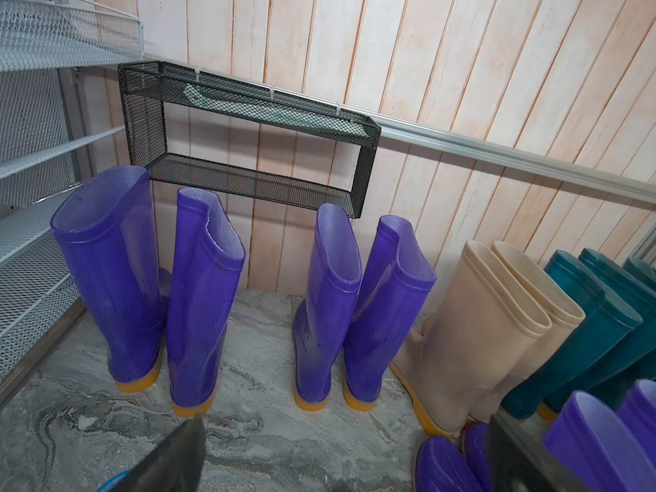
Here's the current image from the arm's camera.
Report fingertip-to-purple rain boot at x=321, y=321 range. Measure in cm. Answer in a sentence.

The straight-line distance between the gripper tips and the purple rain boot at x=321, y=321 is 27.6 centimeters.

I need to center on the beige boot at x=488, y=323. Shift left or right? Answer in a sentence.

The lateral correction needed for the beige boot at x=488, y=323 is to the right.

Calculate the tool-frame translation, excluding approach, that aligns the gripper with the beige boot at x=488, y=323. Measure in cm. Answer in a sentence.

The in-plane displacement from the gripper axis to the beige boot at x=488, y=323 amounts to 17.6 centimeters to the right and 15.3 centimeters down.

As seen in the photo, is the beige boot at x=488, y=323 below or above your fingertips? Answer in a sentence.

In the photo, the beige boot at x=488, y=323 is above the fingertips.

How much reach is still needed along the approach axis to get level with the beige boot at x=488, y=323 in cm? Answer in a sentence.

Ignoring sideways offset, the beige boot at x=488, y=323 is ahead of the fingertips along the gripper's pointing direction by 23.8 centimeters.

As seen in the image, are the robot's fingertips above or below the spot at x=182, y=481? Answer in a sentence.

The robot's fingertips appear above the spot at x=182, y=481 in the image.

